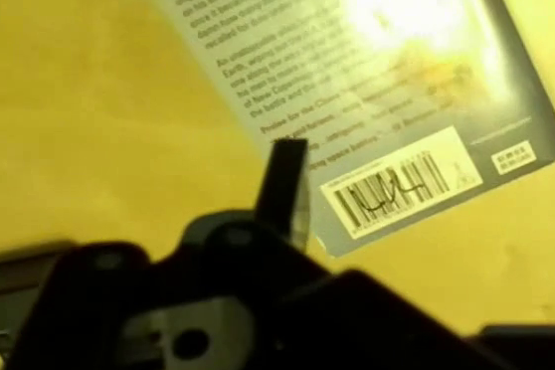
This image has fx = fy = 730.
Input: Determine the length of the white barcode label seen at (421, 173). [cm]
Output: 5.8 centimeters
